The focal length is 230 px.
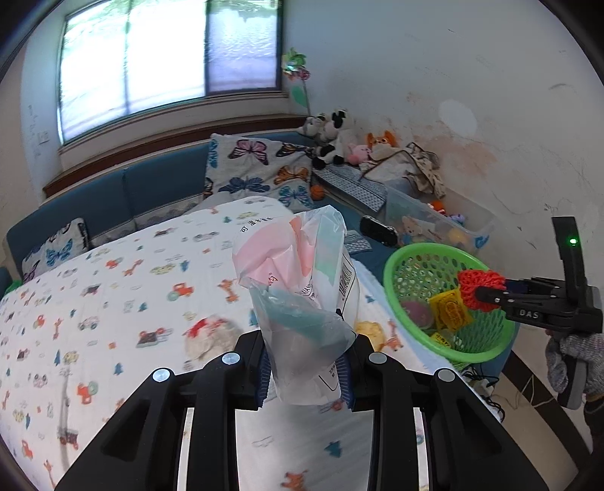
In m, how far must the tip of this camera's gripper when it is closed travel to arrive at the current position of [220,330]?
0.137

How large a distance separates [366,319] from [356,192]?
3.011ft

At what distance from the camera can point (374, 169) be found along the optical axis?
1.032 m

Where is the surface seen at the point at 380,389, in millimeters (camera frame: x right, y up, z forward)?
(26, -44, 65)

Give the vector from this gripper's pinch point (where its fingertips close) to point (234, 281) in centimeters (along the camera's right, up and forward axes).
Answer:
(-10.2, -0.3, 21.8)

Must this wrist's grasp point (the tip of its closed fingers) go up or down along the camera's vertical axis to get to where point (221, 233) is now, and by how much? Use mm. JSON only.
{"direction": "up", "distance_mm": 82}

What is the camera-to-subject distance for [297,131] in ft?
4.305

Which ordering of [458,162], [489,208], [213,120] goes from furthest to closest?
[213,120], [458,162], [489,208]

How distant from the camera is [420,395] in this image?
2.40 inches

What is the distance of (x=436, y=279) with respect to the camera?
45.5 cm

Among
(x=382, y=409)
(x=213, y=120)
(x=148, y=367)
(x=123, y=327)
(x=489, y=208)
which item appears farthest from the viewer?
(x=213, y=120)

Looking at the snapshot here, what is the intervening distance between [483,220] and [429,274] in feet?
1.951

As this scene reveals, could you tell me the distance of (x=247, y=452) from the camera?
16.1 centimetres

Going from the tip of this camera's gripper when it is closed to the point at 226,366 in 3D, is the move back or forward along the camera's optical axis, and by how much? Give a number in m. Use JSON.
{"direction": "back", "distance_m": 0.058}

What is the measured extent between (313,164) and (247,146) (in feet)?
1.347

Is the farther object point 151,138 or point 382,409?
point 151,138

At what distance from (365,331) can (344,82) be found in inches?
58.29

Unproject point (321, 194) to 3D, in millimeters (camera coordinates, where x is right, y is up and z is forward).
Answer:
(116, 353, 1274)

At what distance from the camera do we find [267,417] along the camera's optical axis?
0.194m

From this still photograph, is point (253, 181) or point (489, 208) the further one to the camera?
point (253, 181)

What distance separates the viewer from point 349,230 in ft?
3.382

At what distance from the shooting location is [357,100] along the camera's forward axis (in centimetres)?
112.2

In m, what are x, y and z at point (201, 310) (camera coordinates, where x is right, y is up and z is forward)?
(-0.141, -0.075, 0.301)

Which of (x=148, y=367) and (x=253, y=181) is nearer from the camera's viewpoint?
(x=148, y=367)

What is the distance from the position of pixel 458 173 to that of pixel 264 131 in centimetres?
120.5

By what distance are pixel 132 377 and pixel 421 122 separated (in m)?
1.280

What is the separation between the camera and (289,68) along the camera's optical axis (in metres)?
1.094
